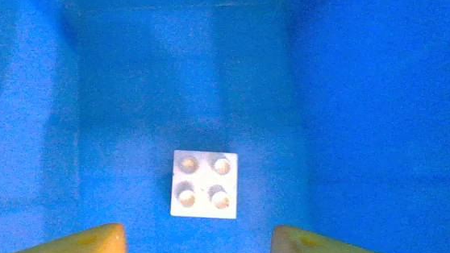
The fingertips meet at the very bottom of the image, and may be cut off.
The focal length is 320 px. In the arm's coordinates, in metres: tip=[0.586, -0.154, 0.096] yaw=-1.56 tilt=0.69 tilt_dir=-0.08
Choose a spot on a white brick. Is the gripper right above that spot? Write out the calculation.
White brick: at (205, 184)
Where the gripper would land: (188, 221)
Gap right in the picture ≈ 0.007 m
Gap up in the picture ≈ 0.018 m
Picture right, in the arm's axes = (cos(yaw), sin(yaw)) = (cos(-1.56), sin(-1.56)) = (0.011, -1.000)
Picture up, in the arm's axes = (-sin(yaw), cos(yaw)) = (1.000, 0.011)
Move = gap right × picture right + gap up × picture up = 0.007 × (0.011, -1.000) + 0.018 × (1.000, 0.011) = (0.018, -0.007) m
New position = tip + move = (0.586, -0.154) + (0.018, -0.007) = (0.604, -0.161) m
Distance to move = √(0.018² + (-0.007)²) = 0.019 m
Lined up (within 0.02 m)? 0.019 < 0.02, so yes
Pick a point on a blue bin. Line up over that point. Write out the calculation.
Blue bin: at (363, 95)
Where the gripper would land: (188, 221)
Gap right in the picture ≈ 0.069 m
Gap up in the picture ≈ 0.052 m
Picture right, in the arm's axes = (cos(yaw), sin(yaw)) = (cos(-1.56), sin(-1.56)) = (0.011, -1.000)
Picture up, in the arm's axes = (-sin(yaw), cos(yaw)) = (1.000, 0.011)
Move = gap right × picture right + gap up × picture up = 0.069 × (0.011, -1.000) + 0.052 × (1.000, 0.011) = (0.053, -0.068) m
New position = tip + move = (0.586, -0.154) + (0.053, -0.068) = (0.639, -0.222) m
Distance to move = √(0.053² + (-0.068)²) = 0.086 m
Lined up before moving (within 0.02 m)? 0.086 ≥ 0.02, so no
